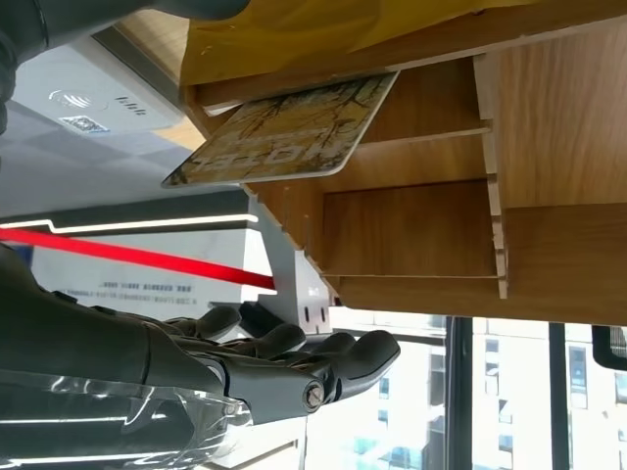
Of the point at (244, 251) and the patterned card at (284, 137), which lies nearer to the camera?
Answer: The patterned card at (284, 137).
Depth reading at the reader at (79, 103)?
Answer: 0.23 meters.
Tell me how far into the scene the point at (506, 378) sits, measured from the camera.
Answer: 3.32 meters.
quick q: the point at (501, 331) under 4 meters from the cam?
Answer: Yes.
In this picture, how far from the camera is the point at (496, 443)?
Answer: 3.26 meters.
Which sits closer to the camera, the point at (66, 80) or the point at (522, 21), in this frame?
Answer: The point at (522, 21).
